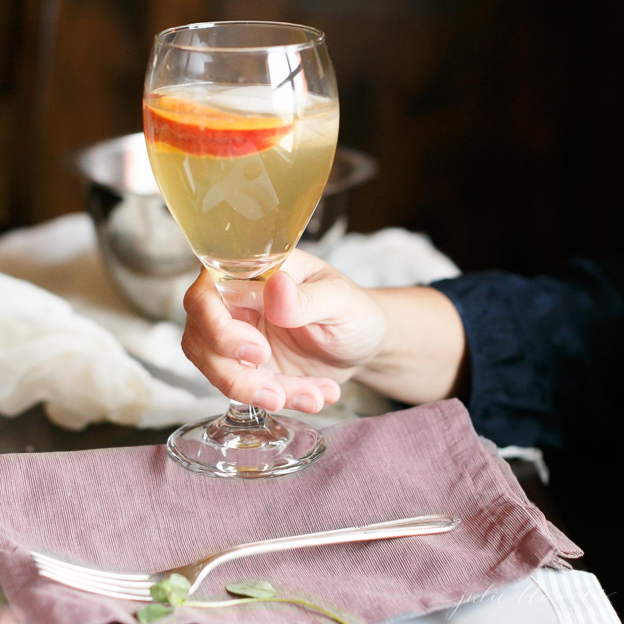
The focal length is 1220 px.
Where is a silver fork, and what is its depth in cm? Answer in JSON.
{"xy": [215, 559], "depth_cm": 42.1}
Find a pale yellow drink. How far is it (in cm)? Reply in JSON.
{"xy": [241, 168], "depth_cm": 47.2}
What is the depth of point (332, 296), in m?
0.532
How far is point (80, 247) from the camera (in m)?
0.821
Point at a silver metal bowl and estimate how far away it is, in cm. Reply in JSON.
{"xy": [158, 234], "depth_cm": 71.0}
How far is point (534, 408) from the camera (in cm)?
65.5
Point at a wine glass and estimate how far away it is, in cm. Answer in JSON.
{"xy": [243, 193], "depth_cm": 47.9}
